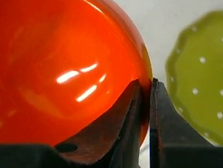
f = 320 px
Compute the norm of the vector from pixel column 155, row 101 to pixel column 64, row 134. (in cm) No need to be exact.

It's about 9 centimeters.

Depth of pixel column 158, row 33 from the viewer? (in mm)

About 486 millimeters.

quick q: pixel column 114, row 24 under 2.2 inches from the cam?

no

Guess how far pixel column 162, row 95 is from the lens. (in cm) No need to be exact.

It's roughly 12 centimeters from the lens.

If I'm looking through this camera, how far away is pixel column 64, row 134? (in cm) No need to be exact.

19 centimeters from the camera.

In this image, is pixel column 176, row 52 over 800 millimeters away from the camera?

no

